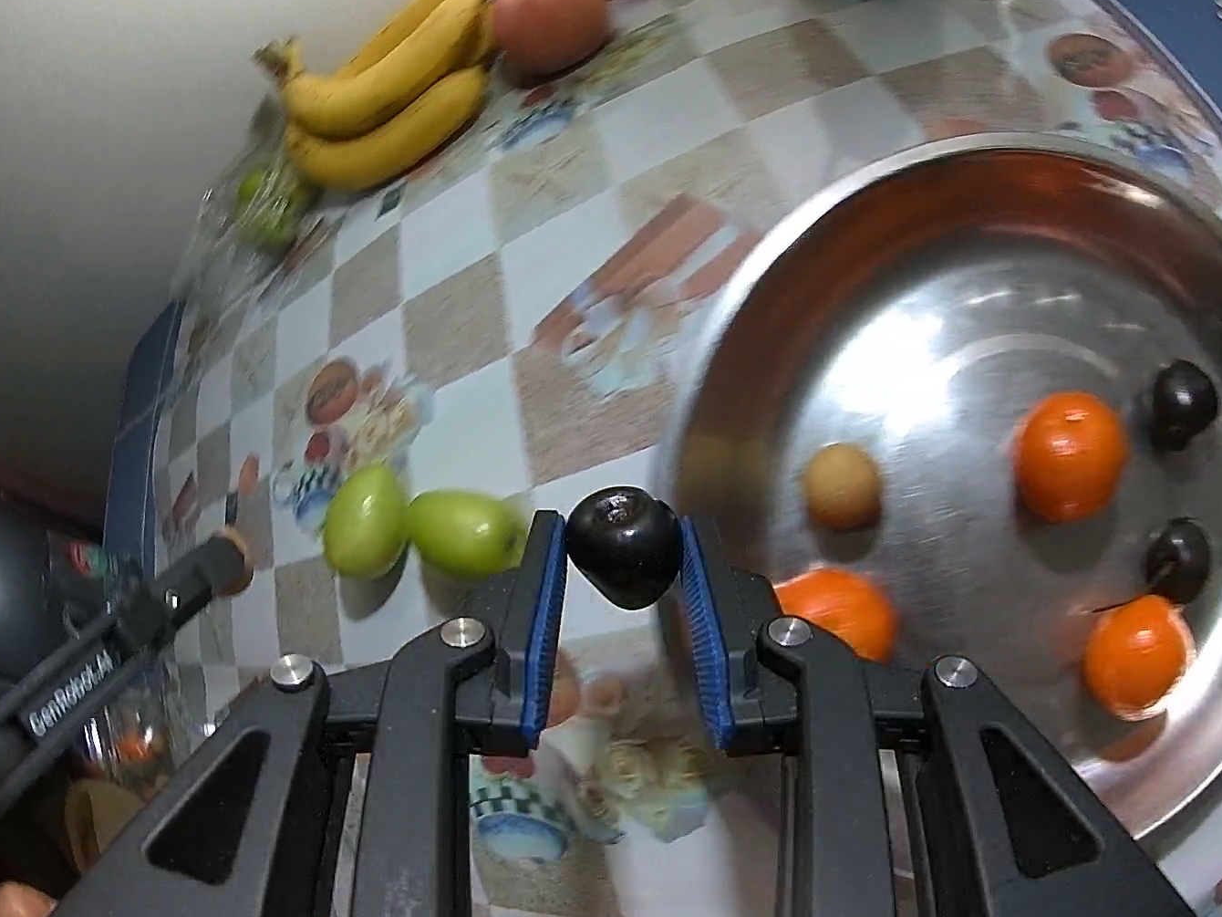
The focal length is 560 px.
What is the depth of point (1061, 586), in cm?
12.3
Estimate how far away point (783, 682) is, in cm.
7.2
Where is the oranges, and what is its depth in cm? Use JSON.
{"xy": [1071, 456], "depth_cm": 11.1}
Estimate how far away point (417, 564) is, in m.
0.23
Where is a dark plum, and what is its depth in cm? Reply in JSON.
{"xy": [624, 546], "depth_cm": 11.1}
